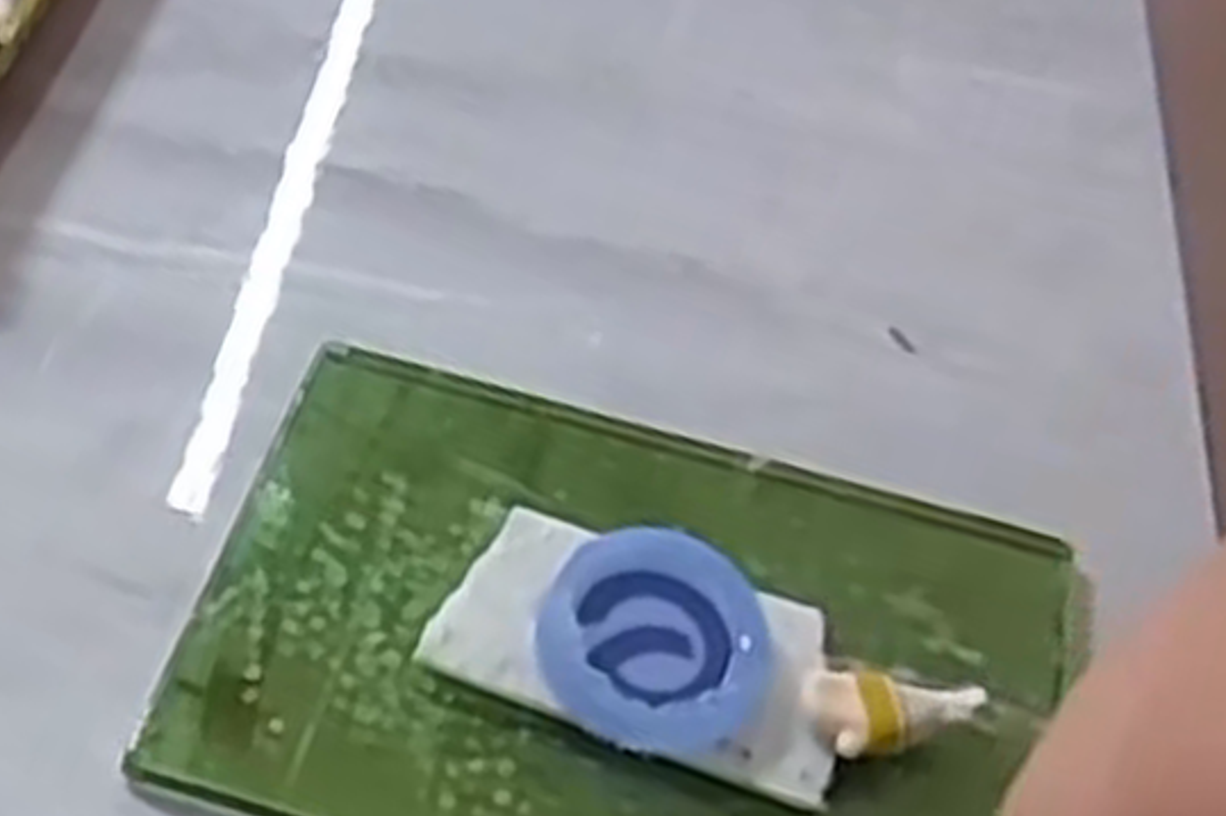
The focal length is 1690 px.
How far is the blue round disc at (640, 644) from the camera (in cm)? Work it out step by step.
Endpoints: (533, 644), (774, 644)
Physical size ≈ 2.8 cm
Size in the image = 774 - 533 = 241 px
Distance = focal length · physical size / size in the image = 1690 · 2.8 / 241 = 19.6 cm
